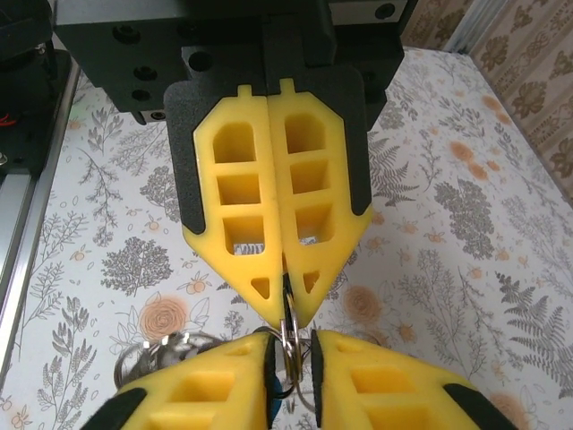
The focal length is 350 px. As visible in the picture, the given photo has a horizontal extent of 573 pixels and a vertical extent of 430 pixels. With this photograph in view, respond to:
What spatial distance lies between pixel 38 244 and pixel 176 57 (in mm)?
309

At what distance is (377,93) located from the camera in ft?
0.447

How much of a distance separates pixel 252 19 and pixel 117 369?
0.960 ft

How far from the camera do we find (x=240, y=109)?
8.8cm

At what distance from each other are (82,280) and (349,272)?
0.858 feet

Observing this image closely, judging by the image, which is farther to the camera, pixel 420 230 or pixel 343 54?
pixel 420 230

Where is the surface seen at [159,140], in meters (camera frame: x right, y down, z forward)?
(-0.156, -0.090, 0.420)

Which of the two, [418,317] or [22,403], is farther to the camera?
[418,317]

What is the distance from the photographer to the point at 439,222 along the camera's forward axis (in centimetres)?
45.2

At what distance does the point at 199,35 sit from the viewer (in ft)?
0.305

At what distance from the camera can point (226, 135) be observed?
0.091 meters

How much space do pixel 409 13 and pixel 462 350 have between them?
355 millimetres

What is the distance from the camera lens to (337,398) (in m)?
0.062

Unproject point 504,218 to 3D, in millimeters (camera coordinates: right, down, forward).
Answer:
(302, 5, 485)

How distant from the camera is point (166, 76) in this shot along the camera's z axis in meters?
0.106

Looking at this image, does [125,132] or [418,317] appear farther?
[125,132]

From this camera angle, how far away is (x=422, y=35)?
30.12 inches

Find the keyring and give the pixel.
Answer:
(288, 333)
